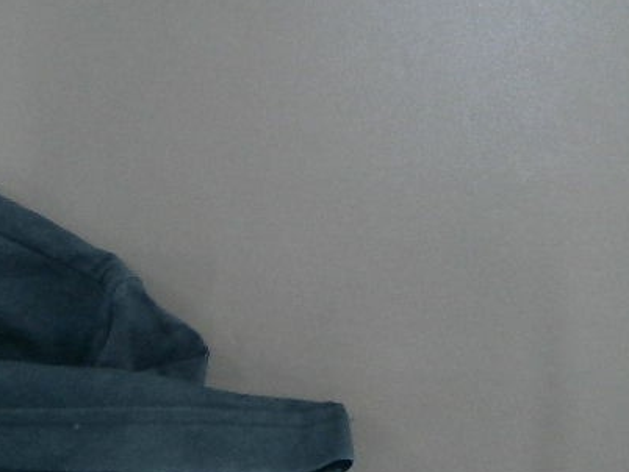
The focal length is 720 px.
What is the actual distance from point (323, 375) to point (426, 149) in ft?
0.33

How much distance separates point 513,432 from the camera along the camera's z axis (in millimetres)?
271

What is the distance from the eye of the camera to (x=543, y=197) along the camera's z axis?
28.6 cm

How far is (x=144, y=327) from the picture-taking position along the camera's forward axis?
272mm

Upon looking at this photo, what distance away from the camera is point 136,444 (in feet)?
0.84

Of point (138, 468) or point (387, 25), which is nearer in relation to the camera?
point (138, 468)

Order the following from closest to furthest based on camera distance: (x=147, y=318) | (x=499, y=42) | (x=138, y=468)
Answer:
1. (x=138, y=468)
2. (x=147, y=318)
3. (x=499, y=42)

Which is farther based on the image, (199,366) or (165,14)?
(165,14)

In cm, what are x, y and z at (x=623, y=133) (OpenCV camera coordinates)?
(12.4, -4.1, 28.9)

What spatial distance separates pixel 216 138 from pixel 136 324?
8.1 centimetres

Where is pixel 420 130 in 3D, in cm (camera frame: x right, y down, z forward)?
(4.3, -4.3, 29.3)

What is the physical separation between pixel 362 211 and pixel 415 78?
0.196 feet

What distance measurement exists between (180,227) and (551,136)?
153 mm

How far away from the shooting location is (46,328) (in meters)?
0.28

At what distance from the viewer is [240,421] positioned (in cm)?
25.9

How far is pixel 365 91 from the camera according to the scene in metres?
0.30

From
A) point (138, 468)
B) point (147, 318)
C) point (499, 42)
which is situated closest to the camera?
point (138, 468)

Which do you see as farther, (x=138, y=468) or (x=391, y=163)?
(x=391, y=163)

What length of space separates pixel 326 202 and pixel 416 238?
0.04 metres

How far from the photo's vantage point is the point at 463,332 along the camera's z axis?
10.97 inches

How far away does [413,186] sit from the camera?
0.29 meters

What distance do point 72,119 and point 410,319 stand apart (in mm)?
160

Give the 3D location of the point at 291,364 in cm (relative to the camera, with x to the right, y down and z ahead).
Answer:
(-0.9, 5.0, 27.9)
